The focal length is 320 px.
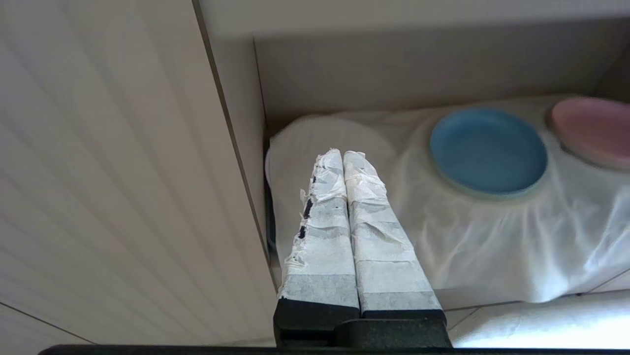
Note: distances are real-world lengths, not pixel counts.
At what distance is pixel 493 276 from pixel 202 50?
2.042ft

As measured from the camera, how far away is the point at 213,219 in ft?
1.23

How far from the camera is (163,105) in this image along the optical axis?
25.3cm

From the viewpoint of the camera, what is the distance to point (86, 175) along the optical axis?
0.990 feet

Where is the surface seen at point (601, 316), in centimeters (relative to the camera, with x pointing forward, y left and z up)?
(87.9, -78.6, -37.0)

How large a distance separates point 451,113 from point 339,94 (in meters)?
0.24

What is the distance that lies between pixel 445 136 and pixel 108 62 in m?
0.57

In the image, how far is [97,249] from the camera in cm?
40.3

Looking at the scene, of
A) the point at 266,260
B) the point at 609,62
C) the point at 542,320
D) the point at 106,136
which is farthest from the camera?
the point at 542,320

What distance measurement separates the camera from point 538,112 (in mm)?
685

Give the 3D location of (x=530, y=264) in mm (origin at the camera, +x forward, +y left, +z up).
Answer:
(580, -392, -150)

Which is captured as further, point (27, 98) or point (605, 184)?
point (605, 184)

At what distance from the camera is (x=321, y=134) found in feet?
2.11

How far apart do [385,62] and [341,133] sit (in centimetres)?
17.4

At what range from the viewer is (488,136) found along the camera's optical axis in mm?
626

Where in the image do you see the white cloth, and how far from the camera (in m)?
(492, 236), 0.548 m

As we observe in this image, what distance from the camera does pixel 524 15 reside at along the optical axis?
25.1cm

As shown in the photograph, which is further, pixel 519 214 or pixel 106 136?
pixel 519 214
